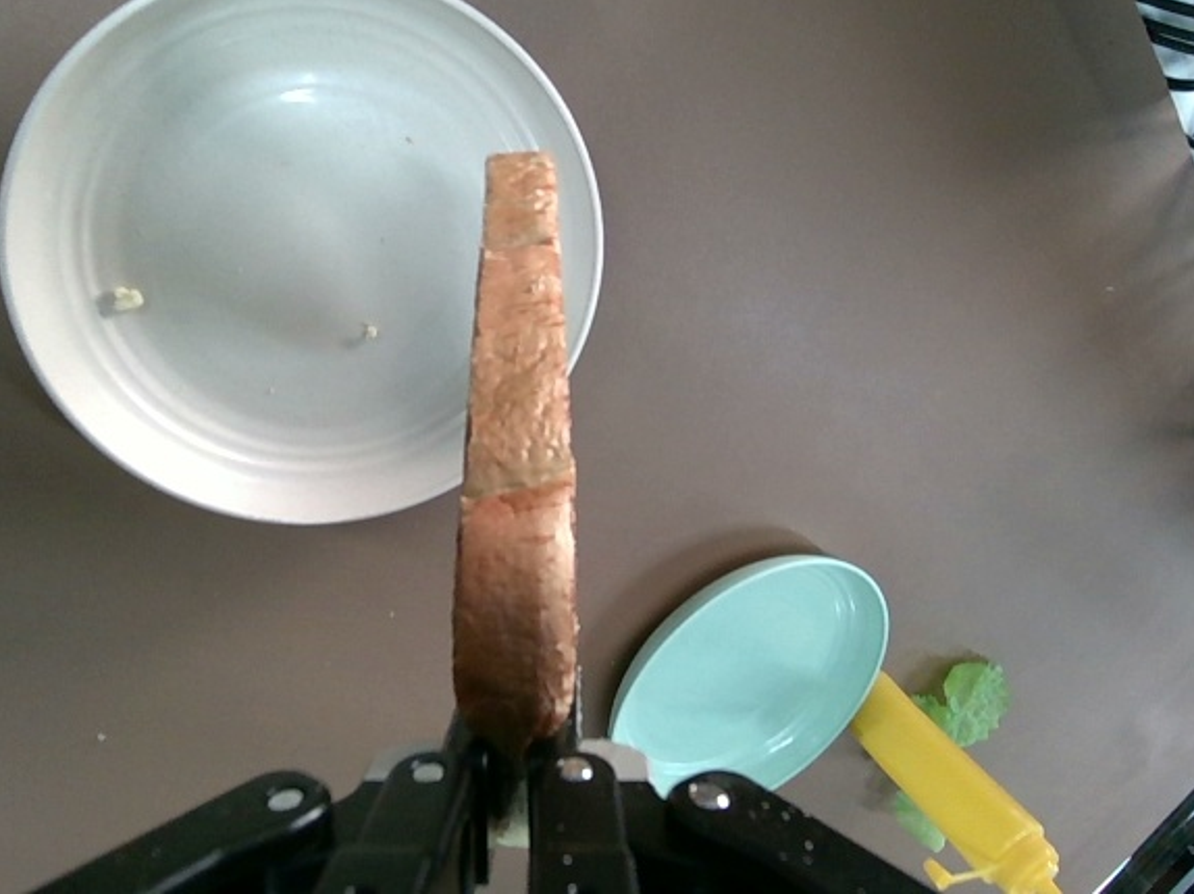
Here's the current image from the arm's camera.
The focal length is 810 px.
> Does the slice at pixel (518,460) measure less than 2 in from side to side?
Yes
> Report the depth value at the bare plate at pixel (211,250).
The depth is 11.0 in.
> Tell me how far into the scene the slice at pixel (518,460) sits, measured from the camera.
I'd estimate 5.2 in.
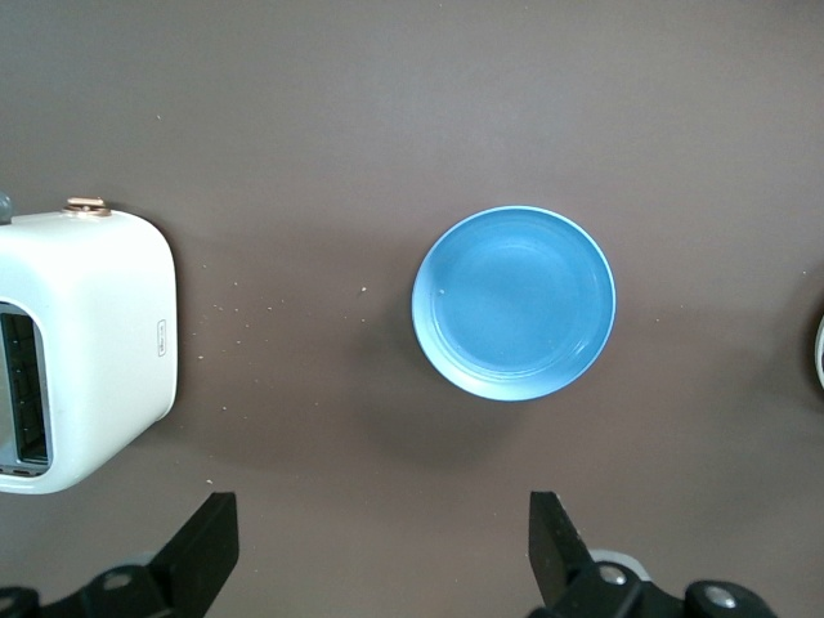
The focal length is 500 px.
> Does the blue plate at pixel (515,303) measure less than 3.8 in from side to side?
No
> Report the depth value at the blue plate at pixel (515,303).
The depth is 20.0 in.
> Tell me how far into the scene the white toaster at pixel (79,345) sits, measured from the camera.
I'd estimate 15.1 in.
